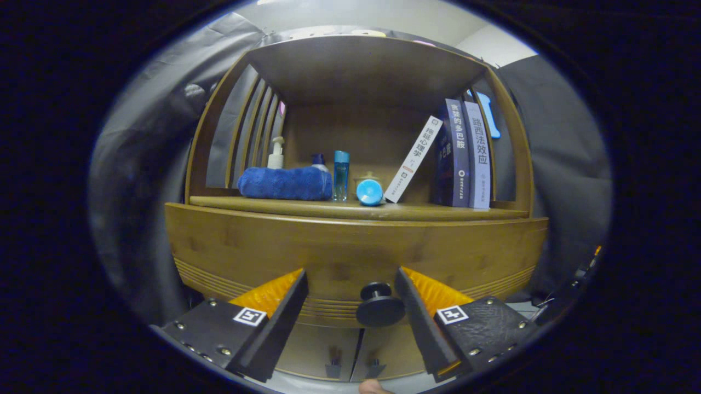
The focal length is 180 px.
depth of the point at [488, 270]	0.168 m
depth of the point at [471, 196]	0.282 m
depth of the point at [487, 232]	0.164 m
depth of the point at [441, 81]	0.321 m
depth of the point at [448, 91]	0.363 m
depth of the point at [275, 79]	0.338 m
